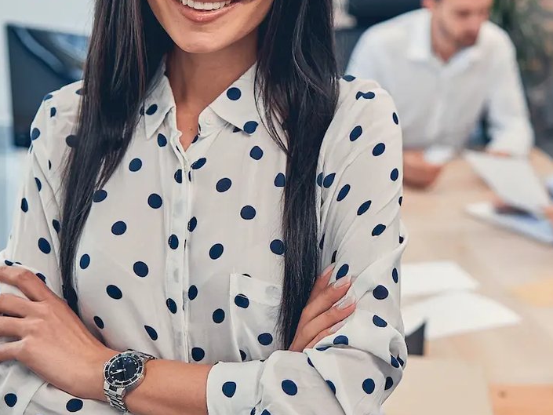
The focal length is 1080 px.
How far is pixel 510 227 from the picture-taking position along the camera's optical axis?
2.72 m

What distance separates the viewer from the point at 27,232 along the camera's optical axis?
3.72 ft

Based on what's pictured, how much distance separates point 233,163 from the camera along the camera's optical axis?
1089mm

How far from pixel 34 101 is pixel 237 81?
178cm

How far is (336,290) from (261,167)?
0.47 ft

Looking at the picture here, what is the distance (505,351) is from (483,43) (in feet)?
6.31

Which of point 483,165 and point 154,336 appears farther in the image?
point 483,165

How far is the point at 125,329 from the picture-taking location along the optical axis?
3.62 ft

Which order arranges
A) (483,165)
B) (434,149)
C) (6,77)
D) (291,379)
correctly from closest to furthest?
1. (291,379)
2. (483,165)
3. (434,149)
4. (6,77)

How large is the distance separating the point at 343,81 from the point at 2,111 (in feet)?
10.6

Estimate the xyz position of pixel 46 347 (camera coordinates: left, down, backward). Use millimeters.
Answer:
(218, 133, -1071)

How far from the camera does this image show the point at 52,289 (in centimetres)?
114

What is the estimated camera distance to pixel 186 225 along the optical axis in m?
1.07

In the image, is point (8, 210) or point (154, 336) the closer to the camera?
point (154, 336)

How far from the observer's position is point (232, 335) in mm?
1074

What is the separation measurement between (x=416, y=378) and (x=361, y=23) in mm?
2601

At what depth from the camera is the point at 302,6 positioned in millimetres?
1053

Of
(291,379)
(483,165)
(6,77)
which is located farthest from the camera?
(6,77)

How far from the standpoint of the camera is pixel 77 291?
1.12 metres

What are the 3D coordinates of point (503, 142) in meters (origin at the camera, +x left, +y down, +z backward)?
(-0.75, -0.21, -3.51)

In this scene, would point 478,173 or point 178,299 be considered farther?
point 478,173

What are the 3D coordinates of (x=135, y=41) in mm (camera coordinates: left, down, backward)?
(138, -165, -1083)

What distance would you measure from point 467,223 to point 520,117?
0.97 m
